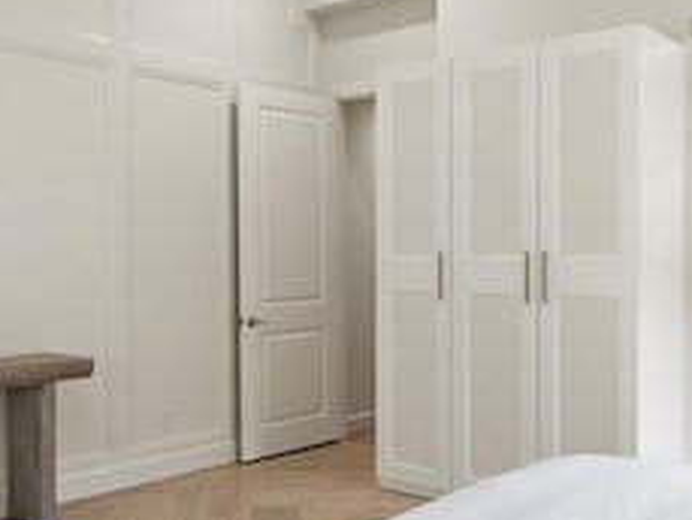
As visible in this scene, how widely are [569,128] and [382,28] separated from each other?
1.94 meters

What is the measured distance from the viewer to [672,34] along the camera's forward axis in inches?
167

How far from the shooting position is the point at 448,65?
446 centimetres

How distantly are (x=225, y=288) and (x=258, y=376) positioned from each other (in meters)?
0.55

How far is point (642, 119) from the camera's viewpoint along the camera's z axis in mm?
3900

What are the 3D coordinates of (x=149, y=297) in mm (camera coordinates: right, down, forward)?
(-1036, 199, 4878)

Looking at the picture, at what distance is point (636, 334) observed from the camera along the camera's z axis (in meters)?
3.88

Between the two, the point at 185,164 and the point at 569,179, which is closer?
the point at 569,179

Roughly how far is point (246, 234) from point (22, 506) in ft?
6.24

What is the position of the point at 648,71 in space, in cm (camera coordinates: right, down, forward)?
(127, -79, 394)

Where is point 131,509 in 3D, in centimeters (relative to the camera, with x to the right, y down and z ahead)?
(-101, 117, 435)

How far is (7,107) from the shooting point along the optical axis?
4258mm

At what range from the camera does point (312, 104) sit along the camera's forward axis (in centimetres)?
567

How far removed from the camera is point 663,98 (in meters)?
4.07

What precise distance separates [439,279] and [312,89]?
190cm

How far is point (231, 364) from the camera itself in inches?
209

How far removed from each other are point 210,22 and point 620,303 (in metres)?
2.73

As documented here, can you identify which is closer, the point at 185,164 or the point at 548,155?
the point at 548,155

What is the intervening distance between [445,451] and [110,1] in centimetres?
278

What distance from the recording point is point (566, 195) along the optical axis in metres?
4.08
